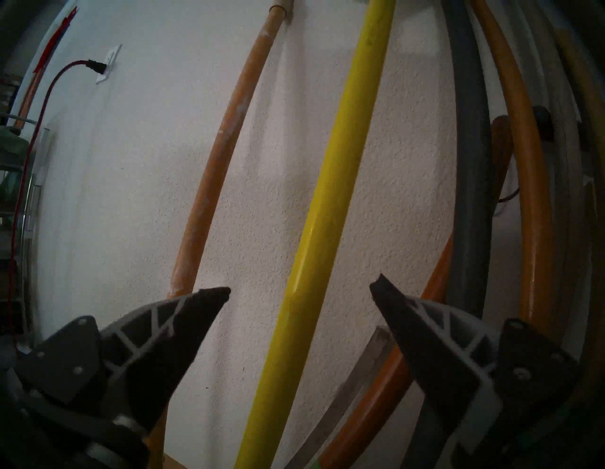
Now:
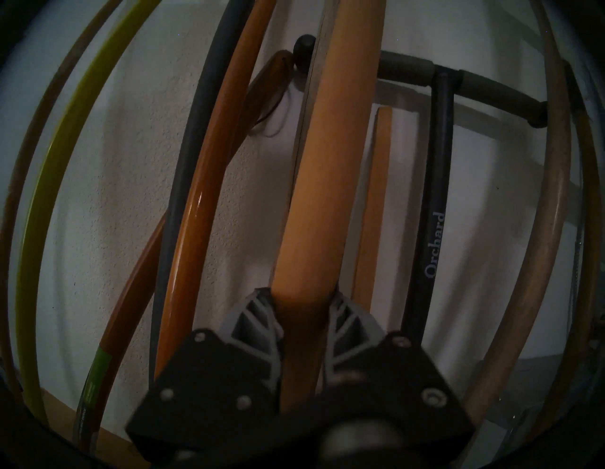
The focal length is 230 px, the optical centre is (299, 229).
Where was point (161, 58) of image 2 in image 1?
hidden
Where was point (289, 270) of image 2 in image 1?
moved
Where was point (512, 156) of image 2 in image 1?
out of view
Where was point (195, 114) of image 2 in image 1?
[474, 217]
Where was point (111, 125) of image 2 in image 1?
[293, 199]
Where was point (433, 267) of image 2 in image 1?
out of view
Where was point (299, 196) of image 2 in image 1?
moved
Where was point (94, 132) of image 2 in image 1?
[270, 206]
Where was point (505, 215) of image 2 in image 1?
out of view
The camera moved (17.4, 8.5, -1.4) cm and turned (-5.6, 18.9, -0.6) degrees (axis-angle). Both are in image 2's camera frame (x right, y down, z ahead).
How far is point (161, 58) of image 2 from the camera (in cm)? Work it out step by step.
Same point in image 1: hidden, so can't triangulate
Estimated depth ≈ 29.0 cm
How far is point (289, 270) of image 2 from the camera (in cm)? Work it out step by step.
Same point in image 1: it moved, so can't triangulate
Estimated depth ≈ 10.3 cm
